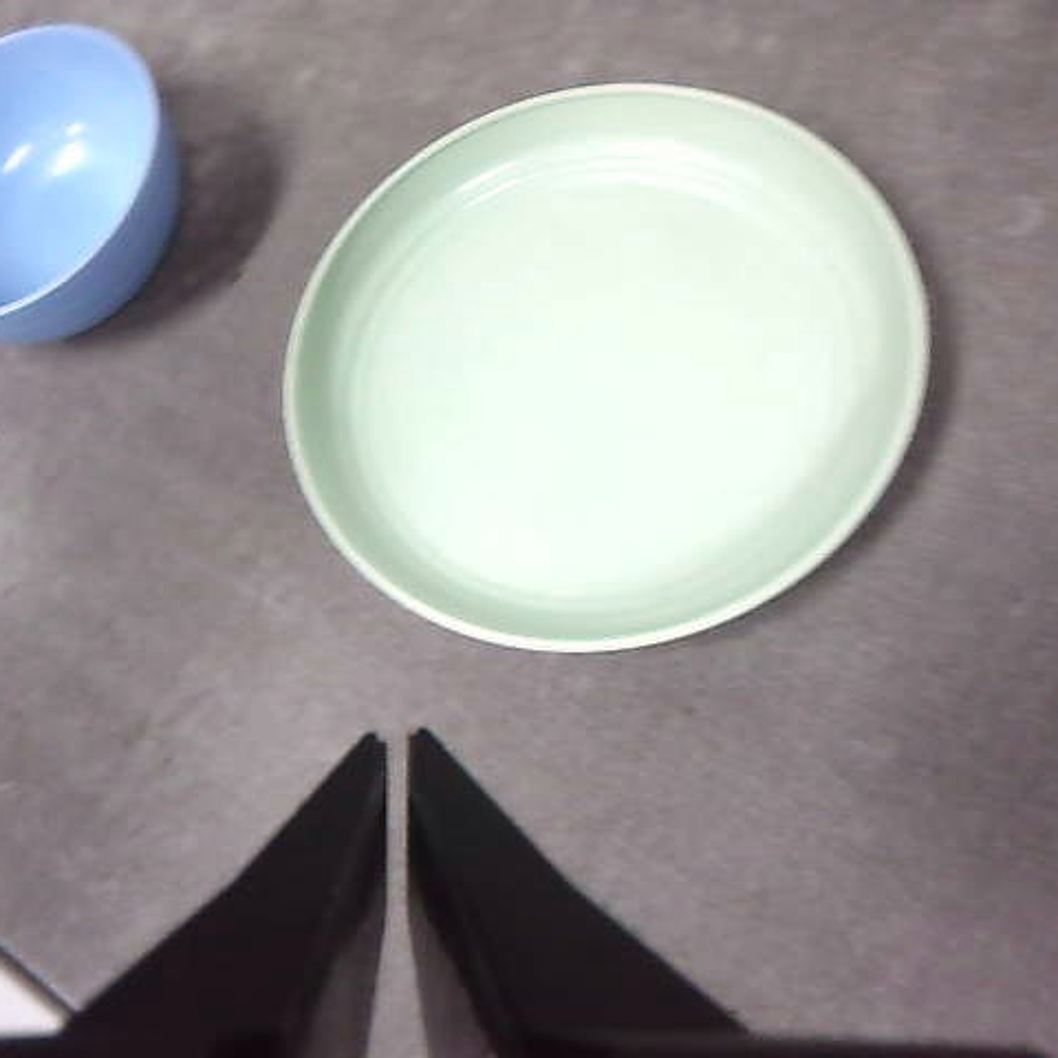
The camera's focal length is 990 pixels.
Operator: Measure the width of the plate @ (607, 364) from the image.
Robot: roughly 20.1 cm
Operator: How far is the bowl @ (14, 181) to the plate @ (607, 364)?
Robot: roughly 27.6 cm
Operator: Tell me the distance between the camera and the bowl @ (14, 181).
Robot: roughly 43.8 cm
